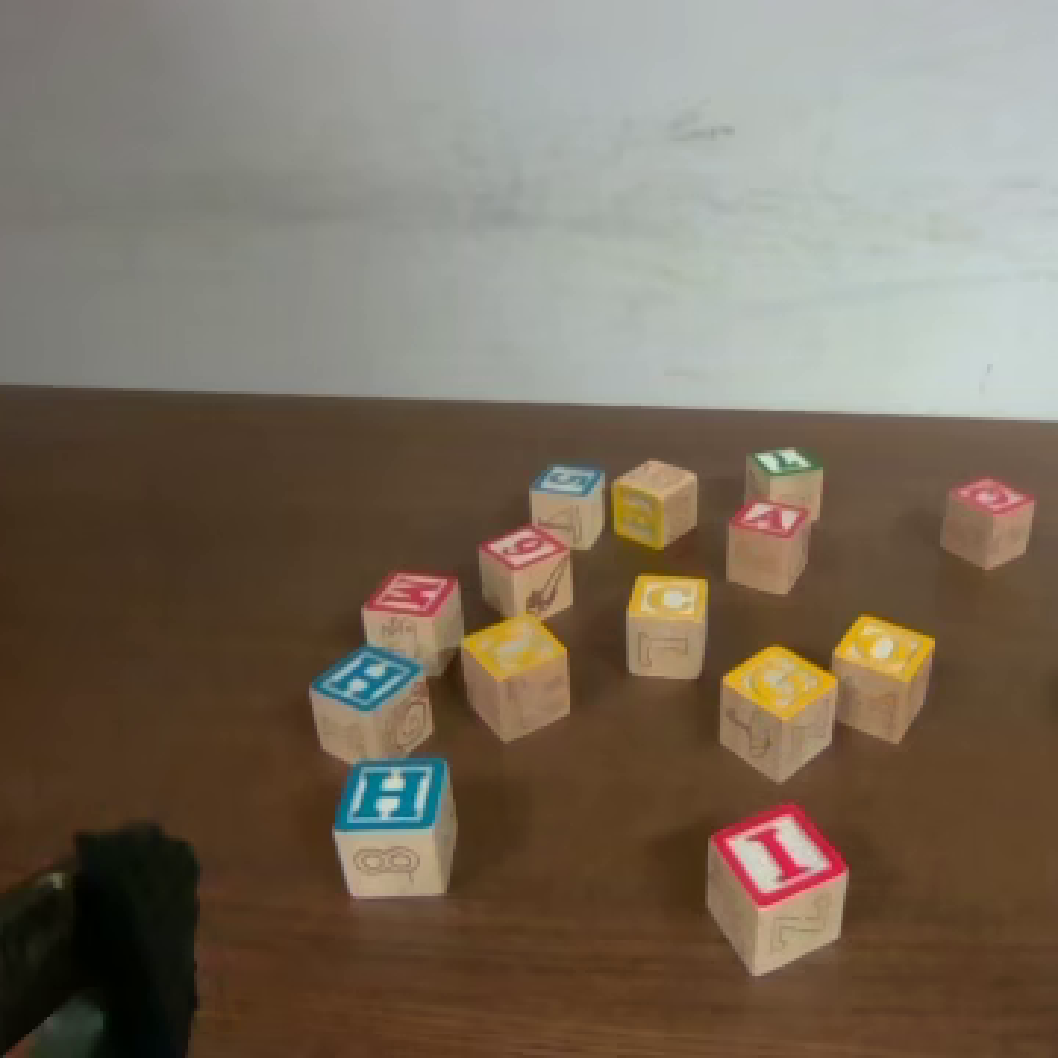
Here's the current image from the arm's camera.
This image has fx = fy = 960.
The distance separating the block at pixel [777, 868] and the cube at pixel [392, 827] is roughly 0.11 metres.
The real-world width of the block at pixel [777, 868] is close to 0.04 metres.
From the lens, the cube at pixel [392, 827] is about 0.28 metres away.
